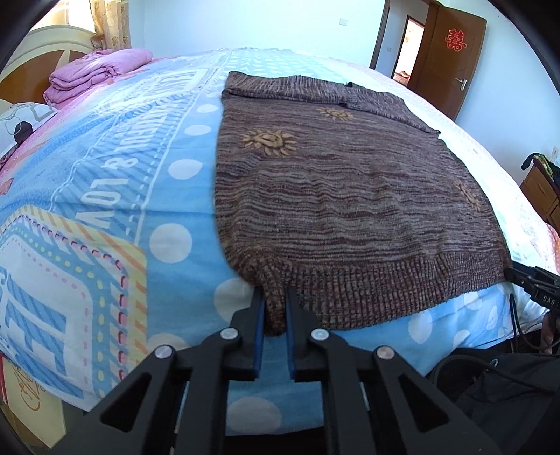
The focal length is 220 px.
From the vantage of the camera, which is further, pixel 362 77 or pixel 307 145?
pixel 362 77

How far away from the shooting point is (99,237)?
0.12 m

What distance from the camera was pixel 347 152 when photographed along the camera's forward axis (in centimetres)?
20.5

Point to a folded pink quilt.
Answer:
(94, 71)

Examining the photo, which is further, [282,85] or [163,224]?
[282,85]

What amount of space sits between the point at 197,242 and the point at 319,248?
7.8 centimetres

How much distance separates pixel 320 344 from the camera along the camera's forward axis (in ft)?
0.22

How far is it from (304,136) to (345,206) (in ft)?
0.35

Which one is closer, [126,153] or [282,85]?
[126,153]

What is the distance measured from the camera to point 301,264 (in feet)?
0.42

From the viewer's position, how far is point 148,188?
15.0 centimetres

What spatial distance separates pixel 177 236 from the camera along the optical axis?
0.13 meters

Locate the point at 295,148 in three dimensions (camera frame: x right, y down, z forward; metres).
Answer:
(0.021, -0.087, 0.193)

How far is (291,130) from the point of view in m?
0.22

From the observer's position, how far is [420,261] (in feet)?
0.45

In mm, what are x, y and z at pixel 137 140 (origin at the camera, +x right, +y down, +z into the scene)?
(-157, -113, 192)

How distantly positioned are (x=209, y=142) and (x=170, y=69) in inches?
23.27

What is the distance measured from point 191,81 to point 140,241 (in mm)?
434
